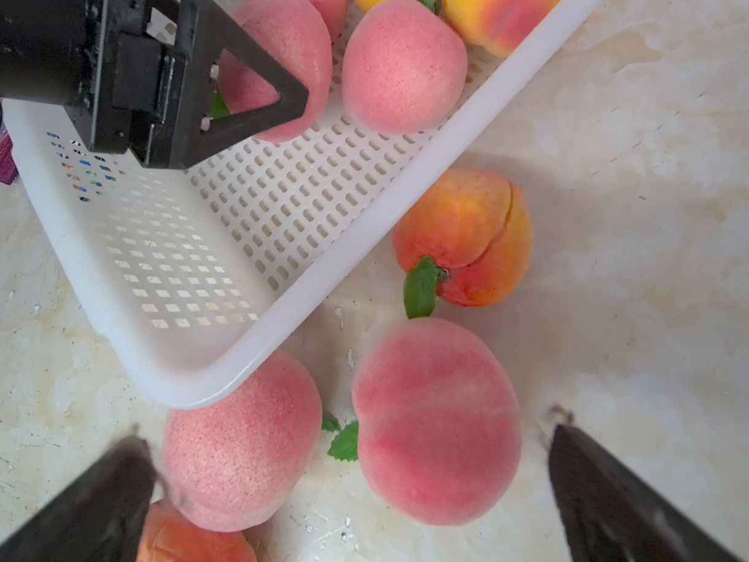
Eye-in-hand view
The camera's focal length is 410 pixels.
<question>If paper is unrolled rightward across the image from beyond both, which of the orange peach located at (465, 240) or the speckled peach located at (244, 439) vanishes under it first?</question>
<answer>the speckled peach</answer>
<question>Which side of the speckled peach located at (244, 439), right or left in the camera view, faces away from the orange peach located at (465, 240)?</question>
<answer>left</answer>
